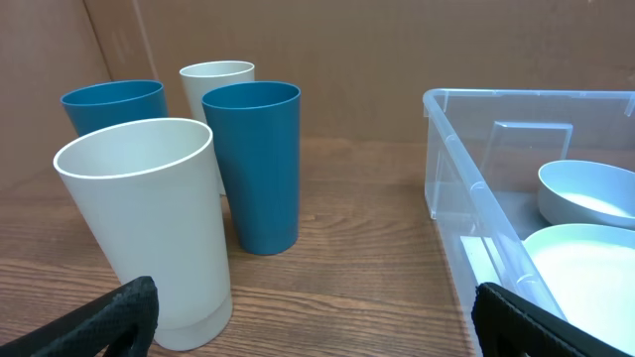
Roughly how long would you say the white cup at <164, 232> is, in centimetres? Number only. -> 17.5
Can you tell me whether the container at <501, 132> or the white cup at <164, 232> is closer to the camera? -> white cup
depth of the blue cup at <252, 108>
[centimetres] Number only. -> 25.5
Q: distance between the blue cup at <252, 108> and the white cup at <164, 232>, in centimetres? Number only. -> 11.5
